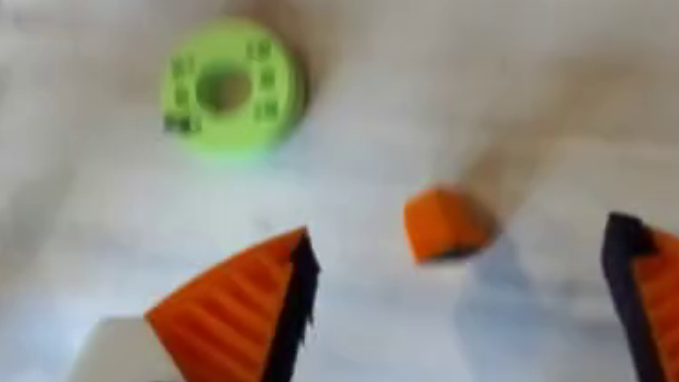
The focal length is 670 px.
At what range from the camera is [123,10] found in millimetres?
474

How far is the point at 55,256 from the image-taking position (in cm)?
47.0

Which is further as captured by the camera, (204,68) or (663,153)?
(204,68)

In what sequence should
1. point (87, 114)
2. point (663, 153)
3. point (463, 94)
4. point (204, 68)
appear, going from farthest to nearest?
point (87, 114) → point (204, 68) → point (463, 94) → point (663, 153)

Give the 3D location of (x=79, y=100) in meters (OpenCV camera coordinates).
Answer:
(-0.167, -0.059, 0.477)

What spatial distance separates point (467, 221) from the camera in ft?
1.155

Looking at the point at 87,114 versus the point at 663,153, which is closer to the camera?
the point at 663,153

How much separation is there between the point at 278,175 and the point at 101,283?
13.8 cm

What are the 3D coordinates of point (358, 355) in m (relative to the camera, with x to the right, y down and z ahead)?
(0.011, 0.095, 0.386)

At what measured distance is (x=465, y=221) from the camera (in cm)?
34.7

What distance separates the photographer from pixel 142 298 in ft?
1.456

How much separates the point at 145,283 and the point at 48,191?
96 mm

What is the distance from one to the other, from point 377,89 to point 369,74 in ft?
0.034

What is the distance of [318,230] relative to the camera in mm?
404

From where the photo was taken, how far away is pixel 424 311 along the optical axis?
37.4 cm

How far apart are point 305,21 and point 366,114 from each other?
72 millimetres

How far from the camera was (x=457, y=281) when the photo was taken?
1.211 feet

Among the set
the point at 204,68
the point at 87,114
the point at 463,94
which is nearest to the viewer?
the point at 463,94

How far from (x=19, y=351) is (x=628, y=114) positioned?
1.352 ft

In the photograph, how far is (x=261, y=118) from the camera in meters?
0.406

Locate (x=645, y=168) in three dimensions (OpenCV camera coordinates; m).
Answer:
(0.162, -0.013, 0.339)

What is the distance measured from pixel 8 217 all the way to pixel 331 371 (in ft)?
0.817

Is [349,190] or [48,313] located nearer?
[349,190]
